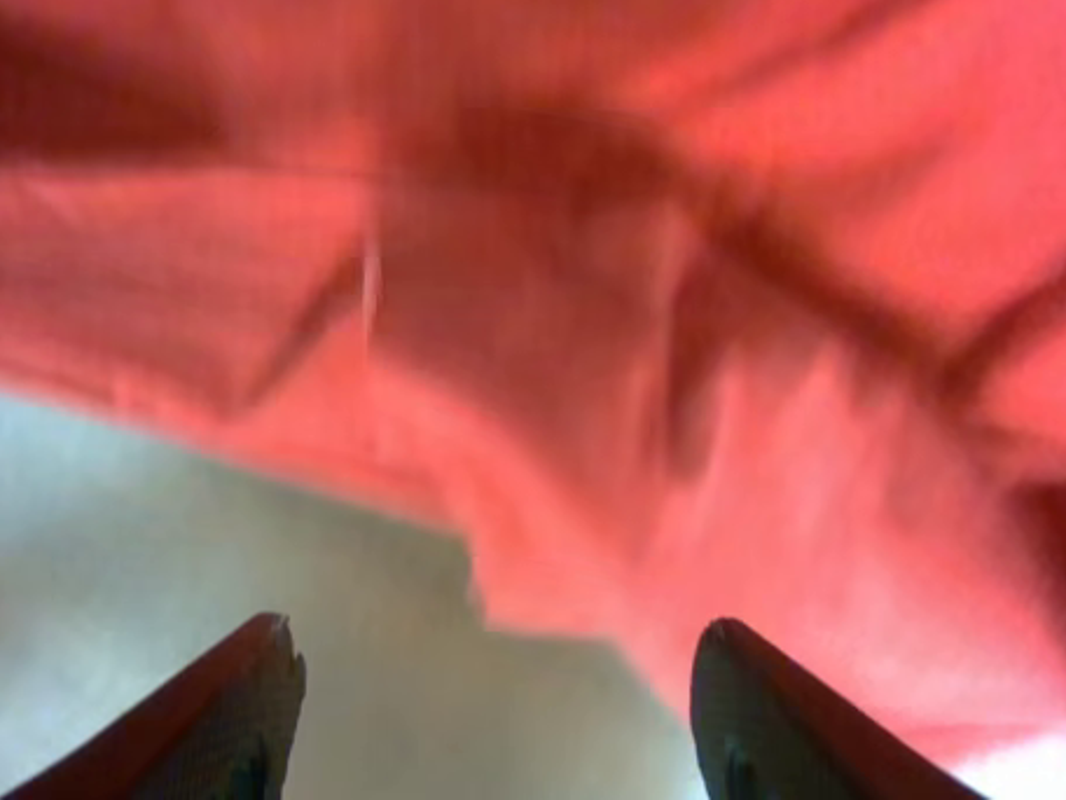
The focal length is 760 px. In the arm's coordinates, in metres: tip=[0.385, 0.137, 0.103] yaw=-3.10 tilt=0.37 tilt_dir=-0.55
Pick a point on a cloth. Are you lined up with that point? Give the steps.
Cloth: at (695, 270)
Where the gripper would land: (628, 421)
Gap right in the picture ≈ 0.015 m
Gap up in the picture ≈ 0.040 m
Picture right, in the arm's axes = (cos(yaw), sin(yaw)) = (cos(-3.10), sin(-3.10)) = (-0.999, -0.042)
Picture up, in the arm's axes = (-sin(yaw), cos(yaw)) = (0.042, -0.999)
Move = gap right × picture right + gap up × picture up = 0.015 × (-0.999, -0.042) + 0.040 × (0.042, -0.999) = (-0.013, -0.041) m
New position = tip + move = (0.385, 0.137) + (-0.013, -0.041) = (0.372, 0.096) m
Length of the move = √((-0.013)² + (-0.041)²) = 0.043 m
Lined up (within 0.02 m)? 0.043 ≥ 0.02, so no
